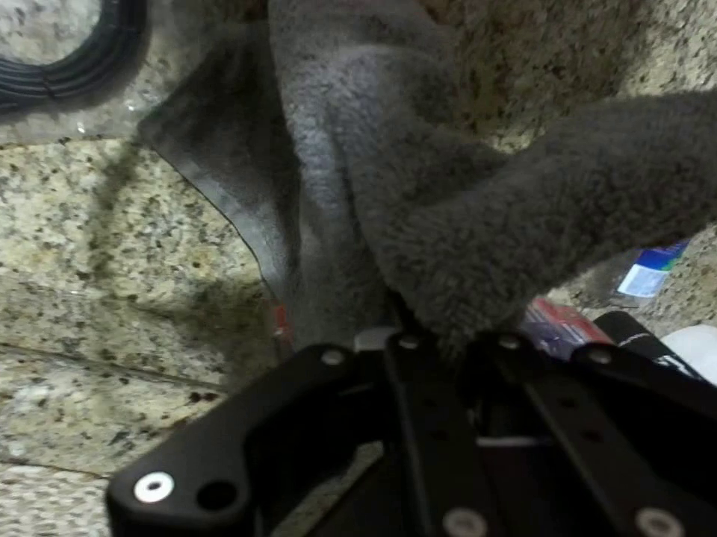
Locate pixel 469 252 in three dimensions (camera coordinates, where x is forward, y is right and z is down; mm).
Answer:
(134, 27, -4)

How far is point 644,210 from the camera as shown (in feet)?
0.44

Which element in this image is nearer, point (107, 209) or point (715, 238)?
point (107, 209)

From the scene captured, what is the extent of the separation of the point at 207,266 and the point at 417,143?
323 mm

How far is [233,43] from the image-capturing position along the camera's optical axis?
344mm

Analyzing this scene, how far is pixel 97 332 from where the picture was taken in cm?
39.5

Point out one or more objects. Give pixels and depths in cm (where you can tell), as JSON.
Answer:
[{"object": "cloth", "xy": [404, 187], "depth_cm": 14.9}, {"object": "coiled black cable", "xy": [38, 77]}]

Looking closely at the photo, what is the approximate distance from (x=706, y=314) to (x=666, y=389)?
695 millimetres

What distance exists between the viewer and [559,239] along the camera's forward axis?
0.13 metres

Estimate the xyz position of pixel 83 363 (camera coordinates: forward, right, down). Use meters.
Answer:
(0.353, -0.182, 0.063)

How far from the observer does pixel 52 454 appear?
13.65 inches

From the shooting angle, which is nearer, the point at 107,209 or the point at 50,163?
the point at 50,163

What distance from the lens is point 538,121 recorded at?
1.535ft

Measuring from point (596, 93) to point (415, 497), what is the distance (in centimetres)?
47.4

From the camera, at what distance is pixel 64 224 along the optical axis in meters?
0.39

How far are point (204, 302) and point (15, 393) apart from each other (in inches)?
6.63

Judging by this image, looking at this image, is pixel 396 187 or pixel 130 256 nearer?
pixel 396 187

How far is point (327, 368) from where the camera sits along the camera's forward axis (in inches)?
4.64
